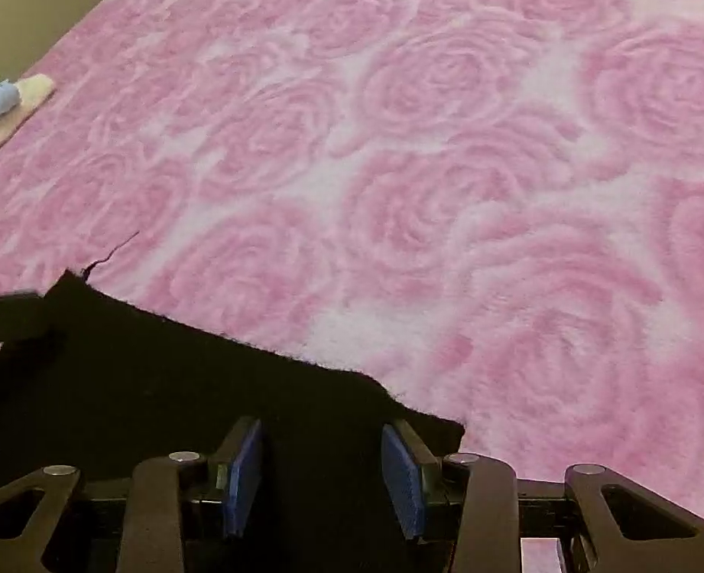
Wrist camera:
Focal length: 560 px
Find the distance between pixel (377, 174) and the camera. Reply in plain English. Seen from the camera, pixel (377, 174) lies at a depth of 32.0cm.
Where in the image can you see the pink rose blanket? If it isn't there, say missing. (546, 135)
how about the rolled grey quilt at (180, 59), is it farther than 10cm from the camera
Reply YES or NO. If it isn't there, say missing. missing
